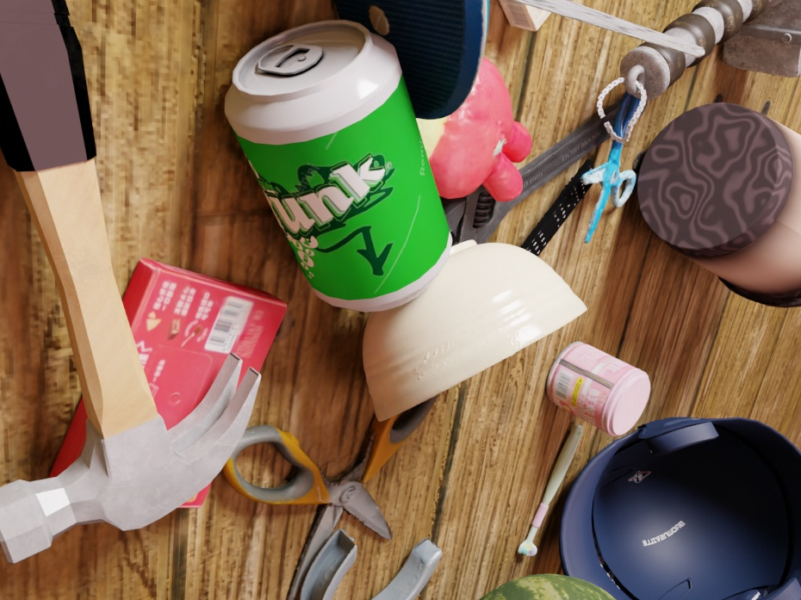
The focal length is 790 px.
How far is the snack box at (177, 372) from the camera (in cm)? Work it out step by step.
Edge pixels: (147, 258), (56, 476)
Physical size parallel to the image plane: about 12.9 cm
Size in pixels = sqrt((147 - 56)^2 + (476 - 258)^2) = 236 px
Distance from the camera = focal length * physical size / size in pixels = 790 * 12.9 / 236 = 43.2 cm
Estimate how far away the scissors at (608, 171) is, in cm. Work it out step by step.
Edge pixels: (626, 93), (586, 242)
Physical size parallel to the image plane: about 12.7 cm
Size in pixels = sqrt((626 - 586)^2 + (242 - 93)^2) = 154 px
Distance from the camera = focal length * physical size / size in pixels = 790 * 12.7 / 154 = 65.1 cm
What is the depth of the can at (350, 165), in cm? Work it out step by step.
Edge pixels: (286, 31), (412, 299)
Physical size parallel to the image plane: about 15.7 cm
Size in pixels = sqrt((412 - 286)^2 + (299 - 31)^2) = 296 px
Distance from the camera = focal length * physical size / size in pixels = 790 * 15.7 / 296 = 41.9 cm
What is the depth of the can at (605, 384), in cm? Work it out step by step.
Edge pixels: (553, 363), (643, 412)
Physical size parallel to the image plane: about 9.7 cm
Size in pixels = sqrt((643 - 553)^2 + (412 - 363)^2) = 102 px
Distance from the camera = focal length * physical size / size in pixels = 790 * 9.7 / 102 = 75.1 cm
